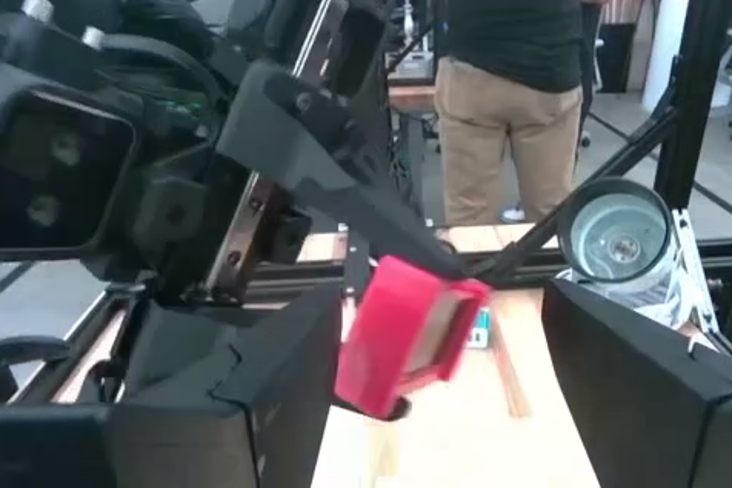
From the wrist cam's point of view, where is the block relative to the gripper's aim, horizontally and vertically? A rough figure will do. Just 1 cm to the left and 1 cm down.
